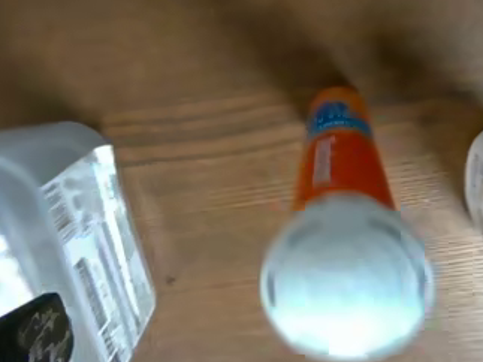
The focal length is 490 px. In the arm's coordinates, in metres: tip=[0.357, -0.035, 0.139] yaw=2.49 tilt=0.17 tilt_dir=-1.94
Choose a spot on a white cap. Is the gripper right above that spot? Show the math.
White cap: at (346, 280)
Going straight down, the gripper lands at: (302, 295)
Gap right in the picture ≈ 0.009 m
Gap up in the picture ≈ 0.003 m
Picture right, in the arm's axes = (cos(yaw), sin(yaw)) = (cos(2.49), sin(2.49)) = (-0.795, 0.606)
Picture up, in the arm's axes = (-sin(yaw), cos(yaw)) = (-0.606, -0.795)
Move = gap right × picture right + gap up × picture up = 0.009 × (-0.795, 0.606) + 0.003 × (-0.606, -0.795) = (-0.009, 0.003) m
New position = tip + move = (0.357, -0.035) + (-0.009, 0.003) = (0.348, -0.032) m
Distance to move = √((-0.009)² + 0.003²) = 0.009 m
Lined up (within 0.02 m)? 0.009 < 0.02, so yes
